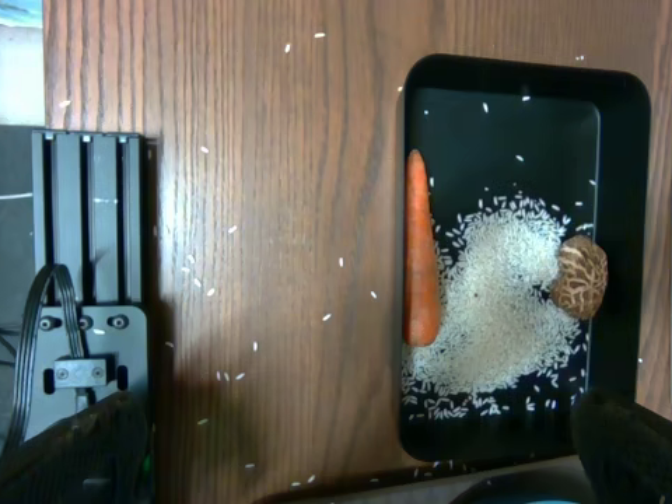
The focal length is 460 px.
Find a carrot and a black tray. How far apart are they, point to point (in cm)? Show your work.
Carrot: pixel (423, 301), depth ≈ 31.1 cm
Black tray: pixel (576, 128), depth ≈ 35.4 cm
Offset in the image plane ≈ 18.1 cm
Depth offset = 35.4 - 31.1 = 4.3 cm
Distance = sqrt(offset in the image plane^2 + depth offset^2) = sqrt(18.1^2 + 4.3^2) = 18.6 cm
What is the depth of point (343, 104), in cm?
31.6
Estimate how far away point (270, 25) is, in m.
0.302
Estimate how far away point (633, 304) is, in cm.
34.3
